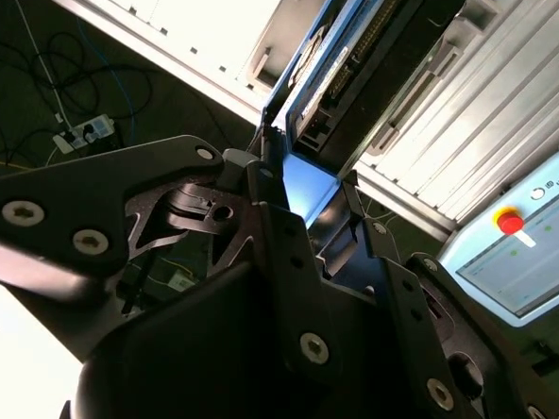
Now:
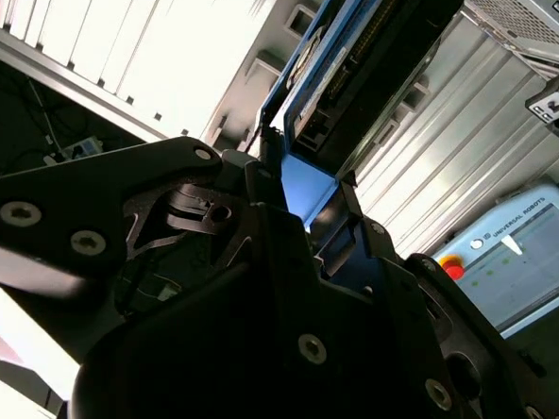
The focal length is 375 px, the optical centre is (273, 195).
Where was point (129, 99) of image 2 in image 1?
[163, 30]
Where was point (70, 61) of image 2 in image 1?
out of view
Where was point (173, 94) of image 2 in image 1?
[211, 23]
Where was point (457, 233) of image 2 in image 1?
[514, 183]
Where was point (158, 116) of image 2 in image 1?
[193, 50]
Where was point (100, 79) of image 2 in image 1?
[132, 7]
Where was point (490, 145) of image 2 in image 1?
[556, 82]
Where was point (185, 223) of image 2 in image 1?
moved
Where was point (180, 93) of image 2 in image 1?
[219, 22]
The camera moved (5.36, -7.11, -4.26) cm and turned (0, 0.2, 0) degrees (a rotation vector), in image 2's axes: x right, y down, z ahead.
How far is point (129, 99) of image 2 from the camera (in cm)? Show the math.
In image 1: (163, 30)
Lens distortion: small
Corrected for the turn = (163, 30) rotated by (0, -0.2, 0) degrees = (162, 30)
Disparity in y = 30 − 99 = -69 px
Pixels from centre = 30 − 195 = -165 px
Depth = (focal length × move down − pixels from centre × move ahead) / disparity = (375 × (-7.11) − (-165) × (-4.26)) / (-69) = (-2666.25 − 702.9) / (-69) = -3369.15 / (-69) = 48.8 cm
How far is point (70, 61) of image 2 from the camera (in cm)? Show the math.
In image 1: out of view, so can't triangulate
Depth ≈ 45.5 cm
